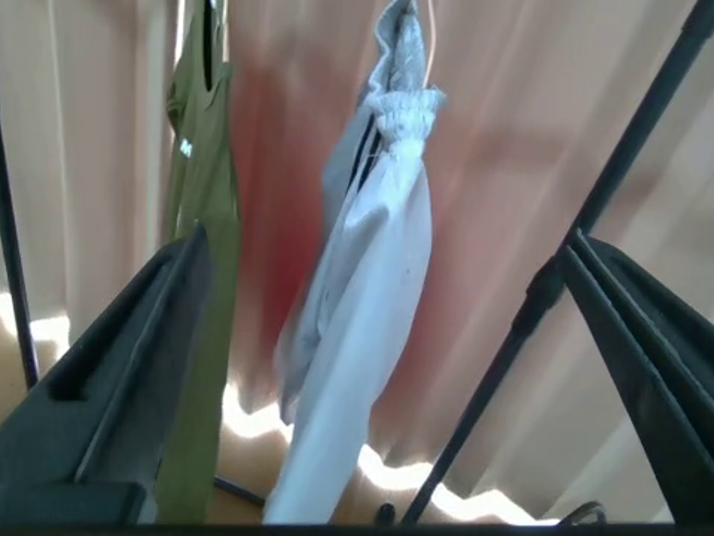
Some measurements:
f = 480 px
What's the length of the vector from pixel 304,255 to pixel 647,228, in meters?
0.600 m
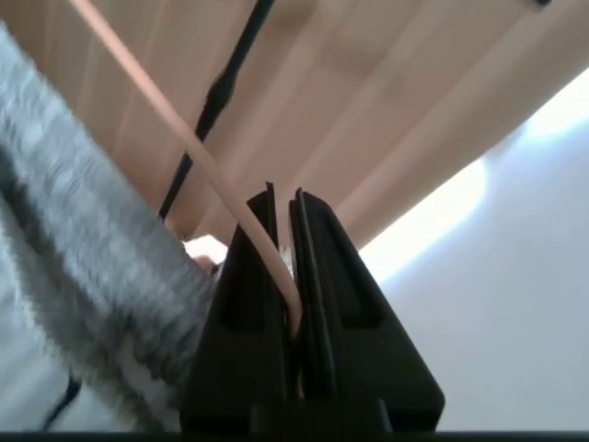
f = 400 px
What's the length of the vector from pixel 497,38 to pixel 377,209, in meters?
0.514 m
